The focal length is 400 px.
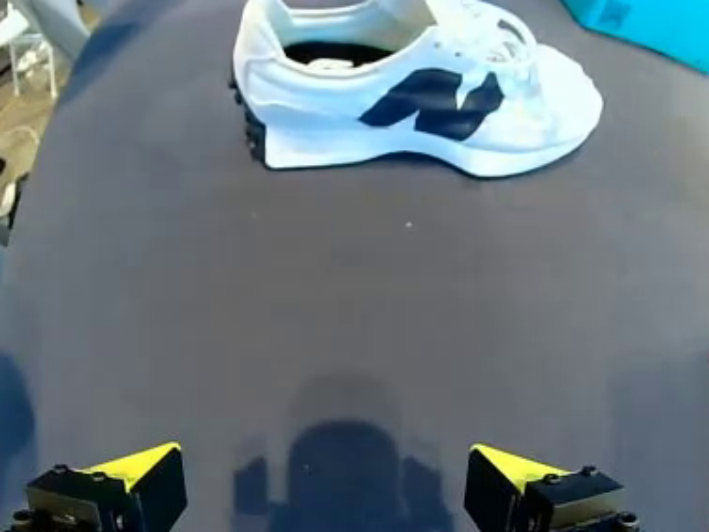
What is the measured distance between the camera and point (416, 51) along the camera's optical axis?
0.202 meters

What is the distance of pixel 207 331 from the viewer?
0.802ft

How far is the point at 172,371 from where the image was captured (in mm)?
234

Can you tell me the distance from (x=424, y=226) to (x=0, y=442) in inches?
15.20

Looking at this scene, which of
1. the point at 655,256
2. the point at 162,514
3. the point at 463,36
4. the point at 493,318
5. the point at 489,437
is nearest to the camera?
the point at 162,514

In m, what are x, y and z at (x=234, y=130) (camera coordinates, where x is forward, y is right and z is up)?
(0.304, -0.097, 0.114)

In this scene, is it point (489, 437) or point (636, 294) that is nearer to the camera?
point (489, 437)

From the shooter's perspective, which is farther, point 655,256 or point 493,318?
point 655,256

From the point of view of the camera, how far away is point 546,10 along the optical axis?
394mm

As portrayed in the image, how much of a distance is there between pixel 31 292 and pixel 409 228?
313 mm

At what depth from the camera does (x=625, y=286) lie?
260 mm

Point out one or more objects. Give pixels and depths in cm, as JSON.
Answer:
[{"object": "dark table", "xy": [320, 281], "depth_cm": 25.8}, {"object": "white shoe", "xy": [412, 100], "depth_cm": 23.2}]

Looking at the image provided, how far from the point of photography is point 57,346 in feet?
0.777

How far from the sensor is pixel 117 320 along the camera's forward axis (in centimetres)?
24.6

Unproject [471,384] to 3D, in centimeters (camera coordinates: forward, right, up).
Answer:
(23.4, 7.5, -7.3)

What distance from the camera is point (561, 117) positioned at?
0.826ft

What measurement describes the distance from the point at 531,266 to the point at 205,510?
0.276m

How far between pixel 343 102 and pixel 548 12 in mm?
387
